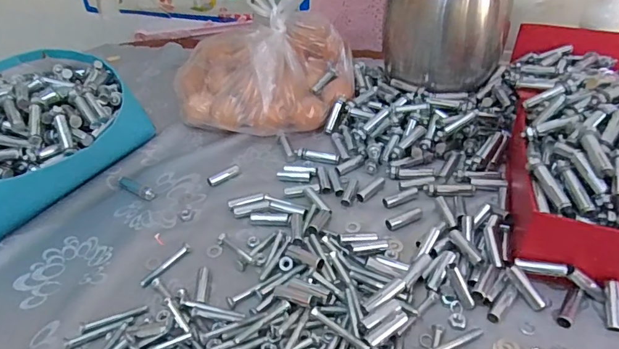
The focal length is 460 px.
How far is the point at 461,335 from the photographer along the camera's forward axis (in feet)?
1.220

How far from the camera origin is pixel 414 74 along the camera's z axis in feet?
2.060

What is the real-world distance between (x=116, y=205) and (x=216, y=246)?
0.141 m

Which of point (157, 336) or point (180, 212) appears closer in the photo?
point (157, 336)

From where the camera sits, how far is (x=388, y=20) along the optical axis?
0.605 m

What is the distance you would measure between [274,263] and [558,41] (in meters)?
0.499

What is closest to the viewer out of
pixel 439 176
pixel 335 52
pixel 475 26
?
pixel 439 176

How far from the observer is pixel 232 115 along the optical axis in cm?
58.5

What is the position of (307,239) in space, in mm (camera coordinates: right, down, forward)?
(-2, 62, 441)

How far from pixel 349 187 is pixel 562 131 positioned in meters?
0.216

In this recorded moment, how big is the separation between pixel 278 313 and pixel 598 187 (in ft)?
0.921

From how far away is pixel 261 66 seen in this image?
0.552 metres

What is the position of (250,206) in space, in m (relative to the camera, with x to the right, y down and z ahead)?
(-0.063, 0.034, 0.489)

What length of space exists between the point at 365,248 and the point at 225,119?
26.0cm

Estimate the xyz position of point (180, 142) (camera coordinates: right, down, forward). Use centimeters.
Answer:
(-17.0, -4.3, 59.9)

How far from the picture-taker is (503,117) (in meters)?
0.559

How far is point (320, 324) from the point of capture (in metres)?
0.383

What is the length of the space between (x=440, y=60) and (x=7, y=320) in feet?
1.831

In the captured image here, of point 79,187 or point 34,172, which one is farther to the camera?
point 79,187

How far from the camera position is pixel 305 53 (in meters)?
0.649

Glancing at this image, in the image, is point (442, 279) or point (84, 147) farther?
point (84, 147)

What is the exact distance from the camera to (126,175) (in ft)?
1.795

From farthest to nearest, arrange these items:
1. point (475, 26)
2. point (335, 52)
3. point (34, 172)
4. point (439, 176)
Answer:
point (335, 52)
point (475, 26)
point (439, 176)
point (34, 172)
